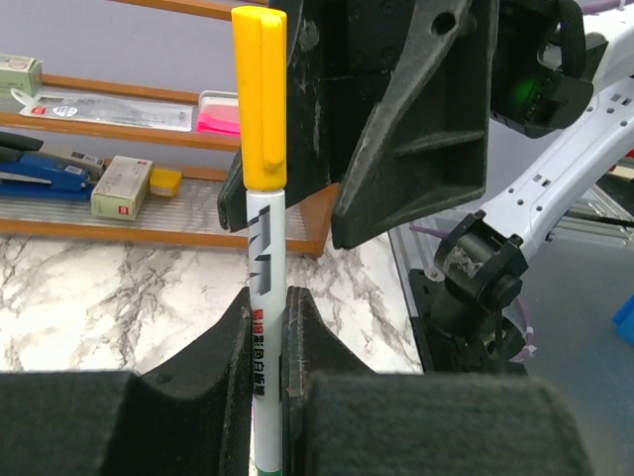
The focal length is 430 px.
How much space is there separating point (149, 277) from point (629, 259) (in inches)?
31.97

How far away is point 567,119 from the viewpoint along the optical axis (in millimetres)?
286

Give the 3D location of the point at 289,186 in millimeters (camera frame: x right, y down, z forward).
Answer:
(-11, -21, 176)

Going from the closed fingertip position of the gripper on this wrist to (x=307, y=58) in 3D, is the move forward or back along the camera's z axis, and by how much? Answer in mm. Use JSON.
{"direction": "forward", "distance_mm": 28}

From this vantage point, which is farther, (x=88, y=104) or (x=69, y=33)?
(x=69, y=33)

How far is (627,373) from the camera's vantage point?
549 mm

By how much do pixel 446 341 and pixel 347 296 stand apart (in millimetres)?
130

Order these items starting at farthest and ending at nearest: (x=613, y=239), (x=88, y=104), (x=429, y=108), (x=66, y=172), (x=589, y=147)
(x=613, y=239), (x=66, y=172), (x=88, y=104), (x=589, y=147), (x=429, y=108)

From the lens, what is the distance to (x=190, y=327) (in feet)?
1.497

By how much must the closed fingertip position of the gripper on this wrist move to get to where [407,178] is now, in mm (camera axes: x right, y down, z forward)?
(46, -41, 3)

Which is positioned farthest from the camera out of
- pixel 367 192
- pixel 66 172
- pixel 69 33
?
pixel 69 33

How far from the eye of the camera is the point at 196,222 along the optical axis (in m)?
0.599

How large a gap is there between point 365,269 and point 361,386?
578mm

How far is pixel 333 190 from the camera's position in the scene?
1.789 feet

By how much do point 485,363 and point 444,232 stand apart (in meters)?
0.262

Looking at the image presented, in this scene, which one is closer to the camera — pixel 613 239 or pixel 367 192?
pixel 367 192

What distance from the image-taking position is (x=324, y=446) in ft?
0.099

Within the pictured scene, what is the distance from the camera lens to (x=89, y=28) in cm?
59.9

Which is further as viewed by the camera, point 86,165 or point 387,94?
point 86,165

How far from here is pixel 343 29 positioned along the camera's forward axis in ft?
0.611

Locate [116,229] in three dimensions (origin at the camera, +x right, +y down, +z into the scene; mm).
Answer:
(-253, -11, 526)

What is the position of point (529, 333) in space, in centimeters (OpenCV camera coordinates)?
(27.0, 12.2, 55.7)

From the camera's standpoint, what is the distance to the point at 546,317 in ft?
1.979

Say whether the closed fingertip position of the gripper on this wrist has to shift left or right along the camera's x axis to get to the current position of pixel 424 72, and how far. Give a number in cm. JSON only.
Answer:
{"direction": "right", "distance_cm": 4.9}

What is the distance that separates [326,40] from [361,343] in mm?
374

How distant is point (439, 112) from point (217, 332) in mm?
119

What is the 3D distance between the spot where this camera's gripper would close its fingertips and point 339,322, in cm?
37.6
